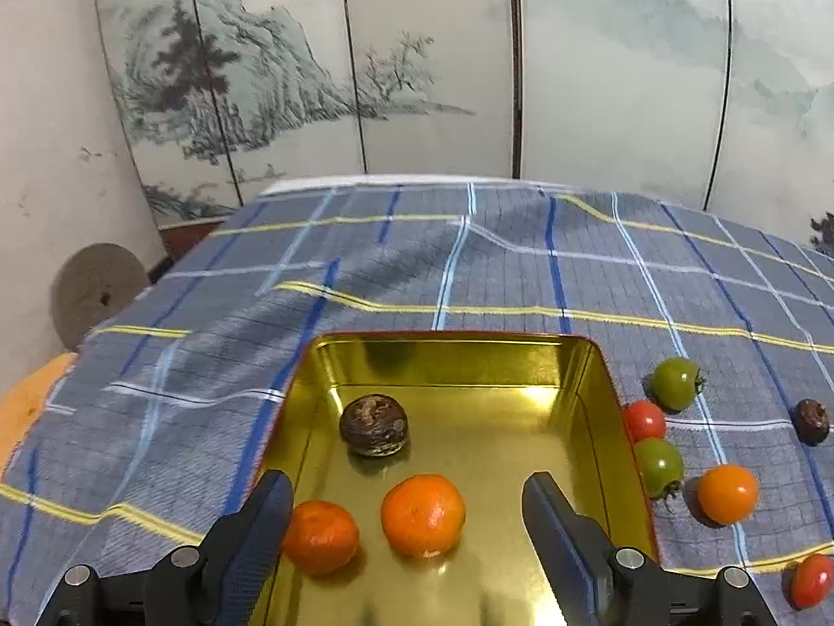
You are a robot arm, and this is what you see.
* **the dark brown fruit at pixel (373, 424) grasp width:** 4 centimeters.
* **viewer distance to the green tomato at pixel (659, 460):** 18 centimeters.
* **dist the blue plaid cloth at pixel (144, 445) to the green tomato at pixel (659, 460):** 33 centimeters.
